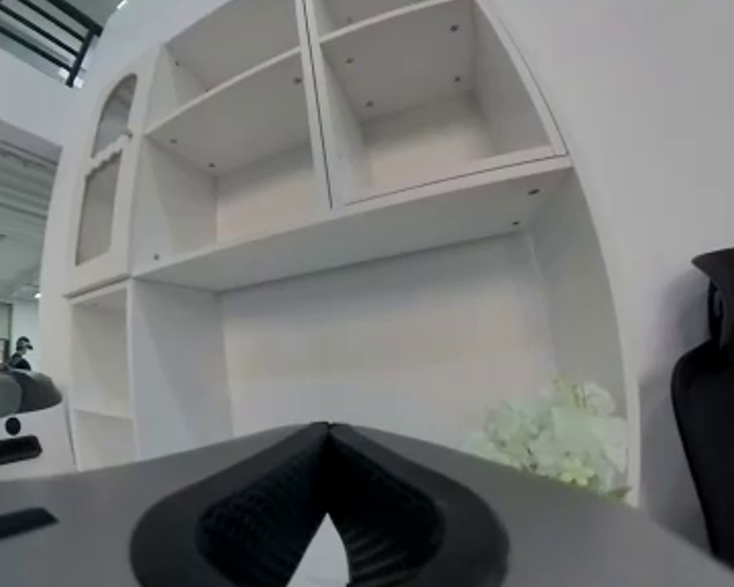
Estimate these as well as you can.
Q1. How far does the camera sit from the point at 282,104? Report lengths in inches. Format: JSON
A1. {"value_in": 21.3}

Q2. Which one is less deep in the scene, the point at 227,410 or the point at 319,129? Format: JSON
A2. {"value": "point at 319,129"}

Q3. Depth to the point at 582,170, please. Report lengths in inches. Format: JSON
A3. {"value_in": 11.7}

